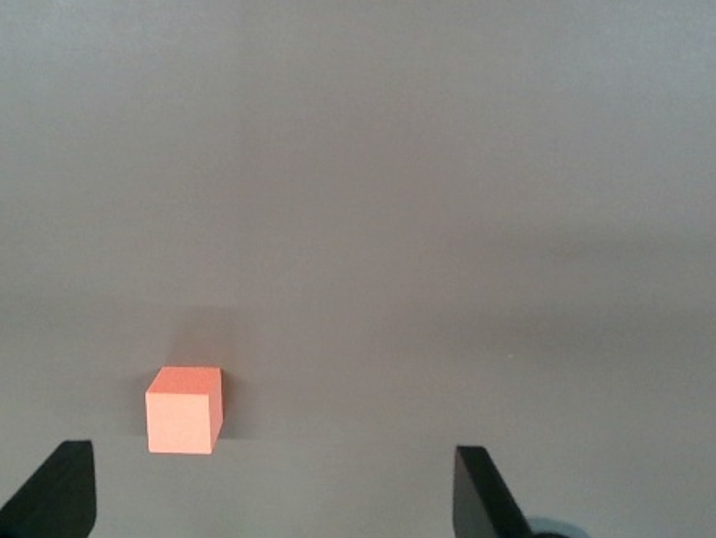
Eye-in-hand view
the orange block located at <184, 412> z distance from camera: 571 millimeters
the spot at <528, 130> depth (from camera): 567 millimeters
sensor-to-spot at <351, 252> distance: 596 millimeters
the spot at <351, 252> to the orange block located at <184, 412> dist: 218 millimeters
